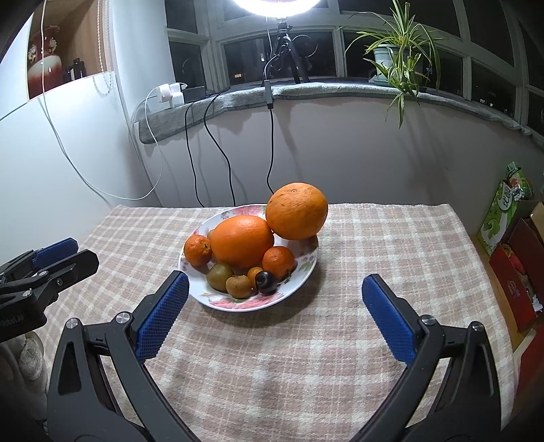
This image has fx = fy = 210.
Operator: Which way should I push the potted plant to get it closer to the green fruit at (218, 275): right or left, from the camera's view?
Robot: left
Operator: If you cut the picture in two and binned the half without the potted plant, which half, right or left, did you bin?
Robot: left
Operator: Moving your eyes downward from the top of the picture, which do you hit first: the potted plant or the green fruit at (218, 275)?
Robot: the potted plant
